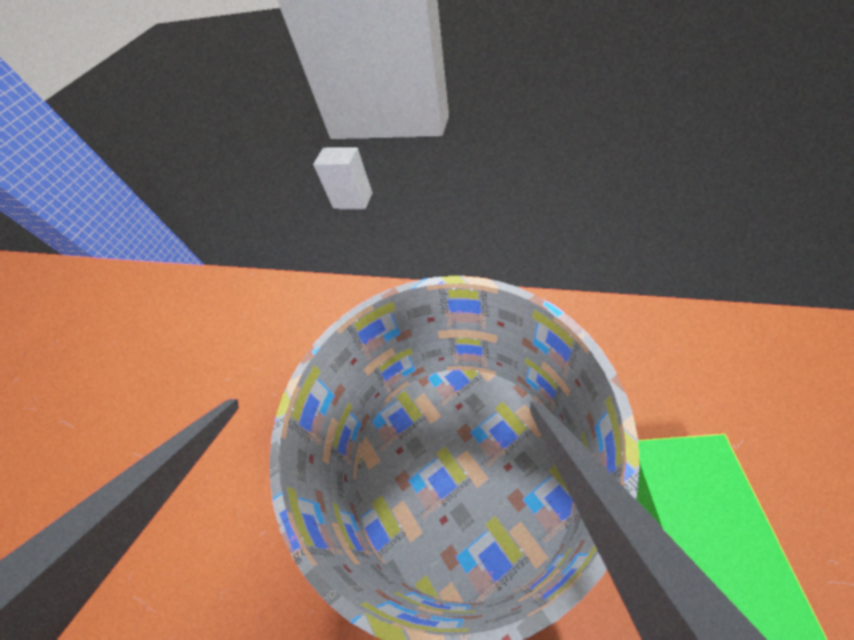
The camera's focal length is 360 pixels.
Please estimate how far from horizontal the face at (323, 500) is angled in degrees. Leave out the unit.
90

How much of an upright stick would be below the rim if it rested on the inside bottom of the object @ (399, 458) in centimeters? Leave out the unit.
12.0

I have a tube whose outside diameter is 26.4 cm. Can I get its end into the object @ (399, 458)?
No

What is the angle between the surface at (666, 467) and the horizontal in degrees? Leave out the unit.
0

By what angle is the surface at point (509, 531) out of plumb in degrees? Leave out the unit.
90

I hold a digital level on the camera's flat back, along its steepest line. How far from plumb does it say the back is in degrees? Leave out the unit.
55

